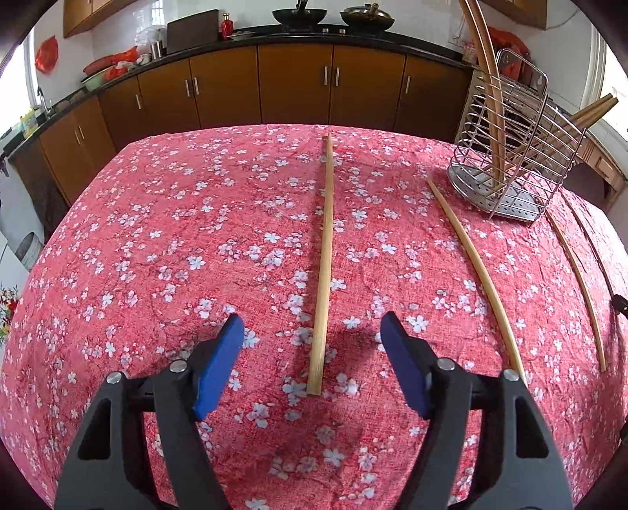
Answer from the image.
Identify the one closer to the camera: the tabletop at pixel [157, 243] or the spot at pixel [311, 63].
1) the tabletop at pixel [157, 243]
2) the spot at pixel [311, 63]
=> 1
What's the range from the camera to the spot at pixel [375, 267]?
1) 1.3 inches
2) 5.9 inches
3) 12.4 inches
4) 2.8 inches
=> 2
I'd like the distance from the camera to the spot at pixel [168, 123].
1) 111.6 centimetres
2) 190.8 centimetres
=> 1
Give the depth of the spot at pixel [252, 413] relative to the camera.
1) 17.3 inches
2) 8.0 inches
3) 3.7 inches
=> 3
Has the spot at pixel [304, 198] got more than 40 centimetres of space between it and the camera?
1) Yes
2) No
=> 2
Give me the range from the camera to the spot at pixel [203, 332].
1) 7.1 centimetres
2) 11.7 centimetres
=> 2
